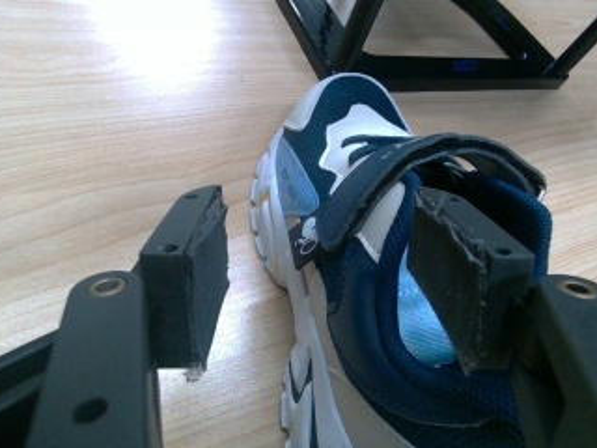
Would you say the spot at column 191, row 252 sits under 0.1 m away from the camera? yes
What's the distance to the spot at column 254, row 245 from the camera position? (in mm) 203 mm
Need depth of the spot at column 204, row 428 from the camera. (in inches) 6.0 in
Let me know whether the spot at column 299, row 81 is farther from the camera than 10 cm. yes
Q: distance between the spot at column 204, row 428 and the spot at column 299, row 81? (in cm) 22.4 cm
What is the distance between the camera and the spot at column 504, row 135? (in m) 0.322 m
